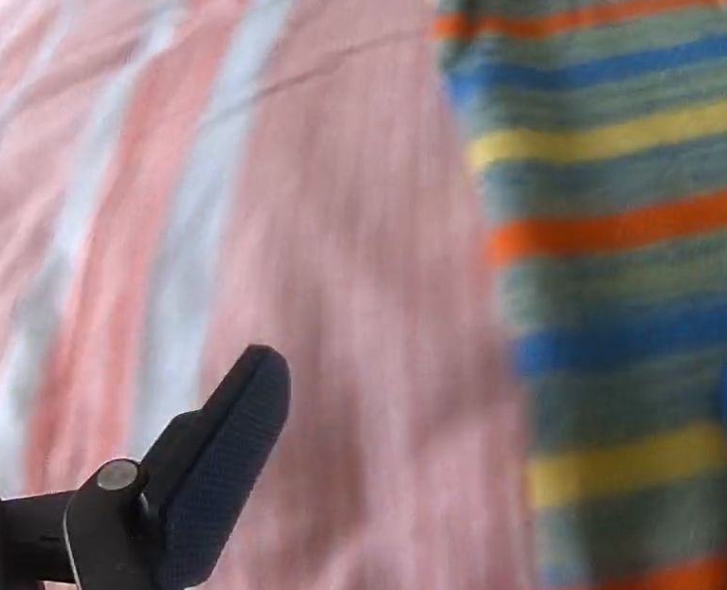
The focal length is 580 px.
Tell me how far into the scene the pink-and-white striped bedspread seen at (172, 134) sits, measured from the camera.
The camera is 21.5 centimetres from the pink-and-white striped bedspread seen at (172, 134).
